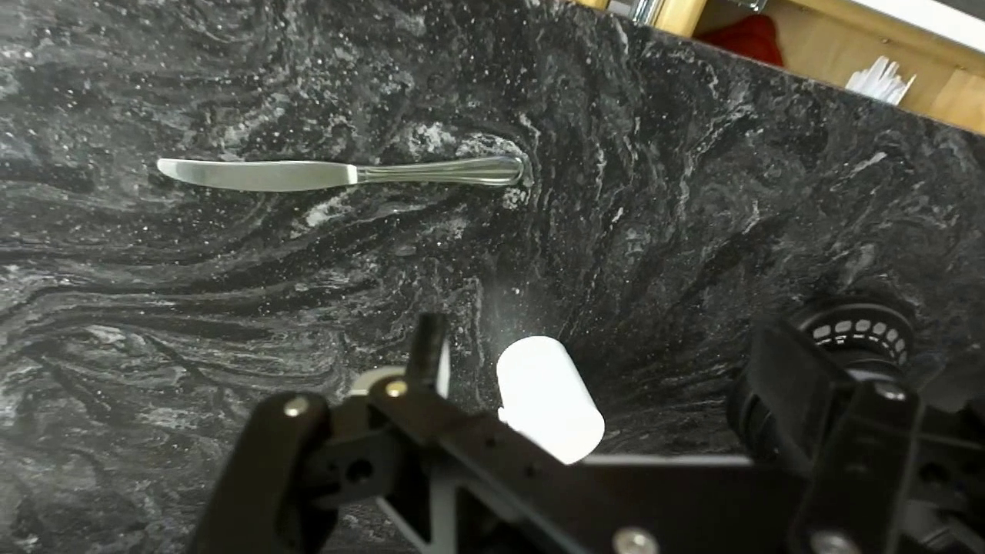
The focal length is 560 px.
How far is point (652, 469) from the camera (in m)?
0.096
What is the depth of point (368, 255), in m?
0.409
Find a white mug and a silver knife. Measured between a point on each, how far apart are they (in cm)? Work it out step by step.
White mug: at (549, 398), depth ≈ 42.4 cm
Silver knife: at (346, 175), depth ≈ 36.6 cm
Offset in the image plane ≈ 20.9 cm
Depth offset = 42.4 − 36.6 = 5.8 cm
Total distance = √(offset in the image plane² + depth offset²) = √(20.9² + 5.8²) = 21.7 cm
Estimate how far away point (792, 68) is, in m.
0.555
